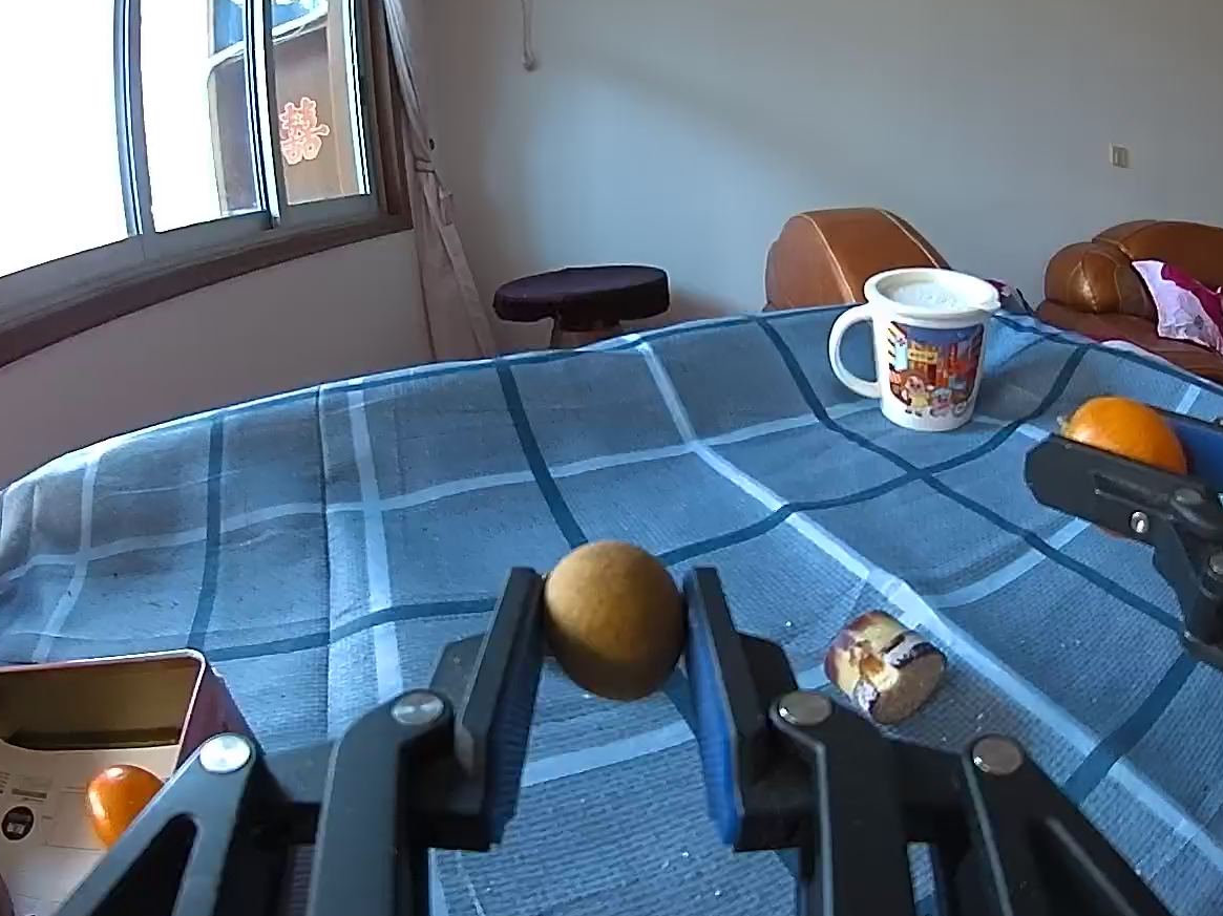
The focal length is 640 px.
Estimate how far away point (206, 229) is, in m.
1.340
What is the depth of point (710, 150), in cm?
229.4
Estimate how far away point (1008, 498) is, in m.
0.321
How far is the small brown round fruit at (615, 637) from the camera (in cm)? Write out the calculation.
Actual size ≈ 2.8 cm
Opposite edges: (615, 541), (615, 701)
Apparent size = 701 - 541 = 160 px
Distance from the camera = focal length × actual size / apparent size = 640 × 2.8 / 160 = 11.2 cm
